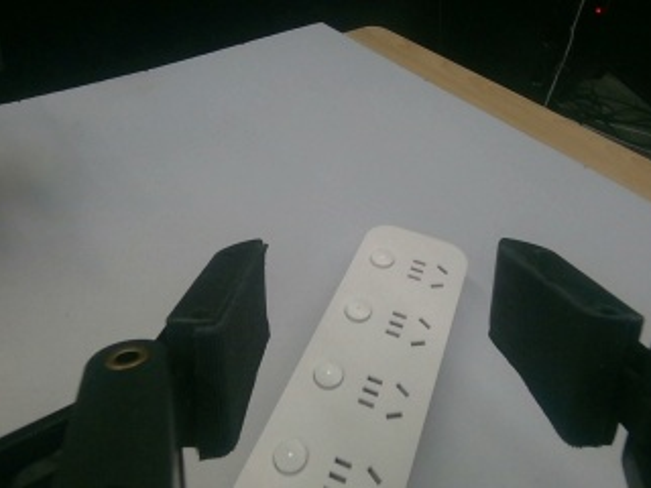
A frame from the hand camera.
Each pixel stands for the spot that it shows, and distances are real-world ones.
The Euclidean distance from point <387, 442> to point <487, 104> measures 39 cm.
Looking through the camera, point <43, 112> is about 44 cm away.
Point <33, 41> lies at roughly 48 cm from the camera.
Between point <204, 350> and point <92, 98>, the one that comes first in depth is point <204, 350>.
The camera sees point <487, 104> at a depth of 47 cm.
